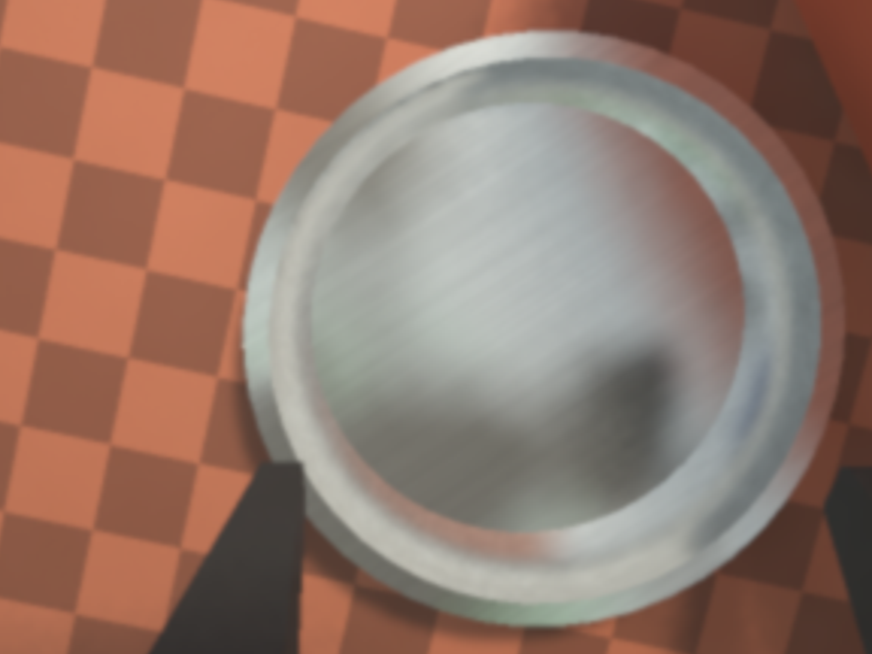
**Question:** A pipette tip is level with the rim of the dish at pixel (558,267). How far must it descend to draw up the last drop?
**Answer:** about 0.5 inches

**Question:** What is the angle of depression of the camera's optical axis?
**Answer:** about 78°

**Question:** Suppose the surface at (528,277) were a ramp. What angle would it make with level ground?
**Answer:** about 0°

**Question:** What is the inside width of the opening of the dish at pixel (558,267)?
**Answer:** about 2.9 inches

